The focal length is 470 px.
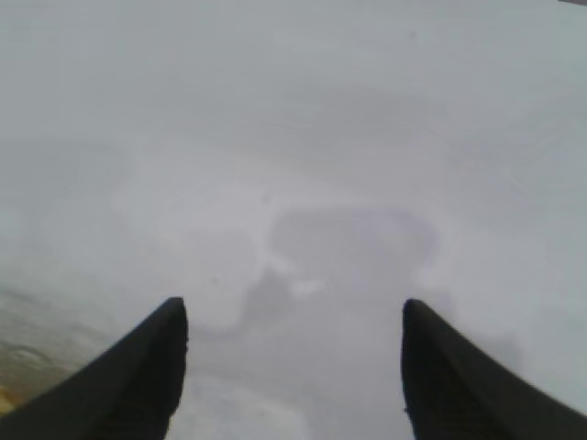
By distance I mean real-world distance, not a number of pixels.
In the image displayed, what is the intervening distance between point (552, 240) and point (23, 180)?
30.7 centimetres

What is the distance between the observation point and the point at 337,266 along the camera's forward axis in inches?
10.27

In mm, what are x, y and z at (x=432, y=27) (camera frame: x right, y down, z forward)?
(82, -110, 284)

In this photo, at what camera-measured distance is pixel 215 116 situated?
0.287m

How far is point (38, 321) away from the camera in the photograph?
26.9cm

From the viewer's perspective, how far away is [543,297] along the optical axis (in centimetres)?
24.7

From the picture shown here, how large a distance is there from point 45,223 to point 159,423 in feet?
0.730

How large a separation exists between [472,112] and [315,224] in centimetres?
11.0

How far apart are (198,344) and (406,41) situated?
0.701 feet

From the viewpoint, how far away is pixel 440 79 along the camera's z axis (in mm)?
276

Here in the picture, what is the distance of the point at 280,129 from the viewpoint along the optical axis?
0.281m

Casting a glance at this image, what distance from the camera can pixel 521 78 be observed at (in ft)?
0.889

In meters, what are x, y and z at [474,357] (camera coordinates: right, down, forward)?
(0.034, 0.029, 0.091)

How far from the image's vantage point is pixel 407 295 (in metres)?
0.253

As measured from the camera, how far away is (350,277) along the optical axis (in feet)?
0.849

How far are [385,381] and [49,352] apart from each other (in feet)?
0.606

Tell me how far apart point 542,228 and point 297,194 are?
13.3 centimetres

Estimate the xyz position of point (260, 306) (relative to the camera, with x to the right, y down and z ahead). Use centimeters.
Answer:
(-2.0, 5.3, 26.0)
